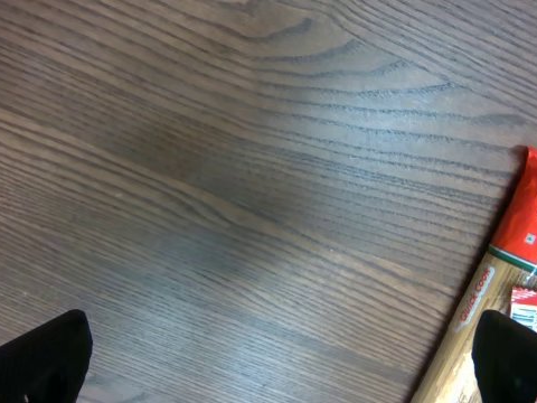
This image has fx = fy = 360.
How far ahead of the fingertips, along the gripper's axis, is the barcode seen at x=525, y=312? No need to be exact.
9 cm from the fingertips.
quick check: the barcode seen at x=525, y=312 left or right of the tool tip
Going by the photo, right.
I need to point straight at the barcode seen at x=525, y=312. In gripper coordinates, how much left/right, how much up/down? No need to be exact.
It's 15 cm right and 8 cm down in the gripper's frame.
